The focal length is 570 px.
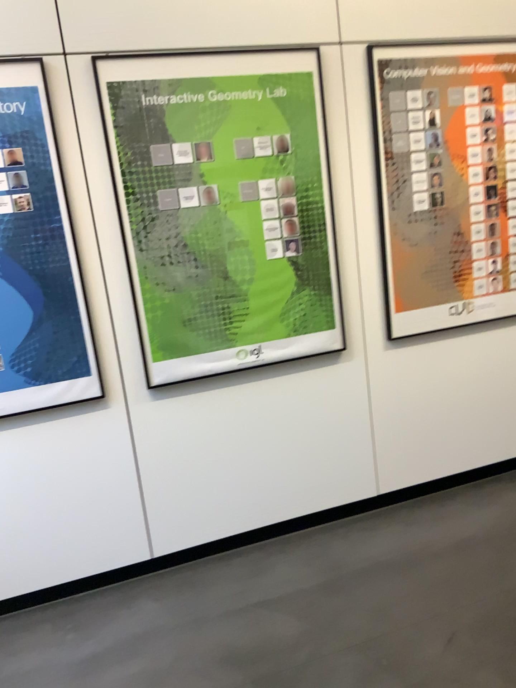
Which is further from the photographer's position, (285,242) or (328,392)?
(328,392)

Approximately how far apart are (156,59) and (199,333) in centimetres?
108

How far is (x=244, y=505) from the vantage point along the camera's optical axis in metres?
2.62

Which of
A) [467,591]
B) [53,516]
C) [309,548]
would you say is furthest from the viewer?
[309,548]

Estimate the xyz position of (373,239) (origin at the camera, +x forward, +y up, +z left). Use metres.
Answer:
(2.59, 0.44, -0.53)

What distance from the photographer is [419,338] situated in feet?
9.02

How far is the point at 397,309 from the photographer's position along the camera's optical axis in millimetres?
2670

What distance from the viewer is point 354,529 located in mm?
2648

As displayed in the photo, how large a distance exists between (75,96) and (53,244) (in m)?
0.55

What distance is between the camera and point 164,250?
2.31 m

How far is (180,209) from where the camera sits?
2.30 metres

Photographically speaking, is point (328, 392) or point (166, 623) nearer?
point (166, 623)

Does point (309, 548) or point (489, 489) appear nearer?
point (309, 548)

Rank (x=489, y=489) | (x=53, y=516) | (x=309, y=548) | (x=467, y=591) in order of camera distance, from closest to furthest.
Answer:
(x=467, y=591) → (x=53, y=516) → (x=309, y=548) → (x=489, y=489)

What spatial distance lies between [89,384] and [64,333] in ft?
0.75

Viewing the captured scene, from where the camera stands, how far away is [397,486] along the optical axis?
2855 millimetres

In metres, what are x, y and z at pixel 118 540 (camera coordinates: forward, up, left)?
(2.47, -0.88, 0.60)

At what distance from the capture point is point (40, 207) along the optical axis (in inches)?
84.3

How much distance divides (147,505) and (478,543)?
1.42 meters

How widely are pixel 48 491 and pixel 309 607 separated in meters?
1.14

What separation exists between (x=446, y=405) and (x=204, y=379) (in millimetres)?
1250

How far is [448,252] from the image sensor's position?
2.69 meters

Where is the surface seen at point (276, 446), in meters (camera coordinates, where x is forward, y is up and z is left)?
(2.62, -0.50, -0.09)
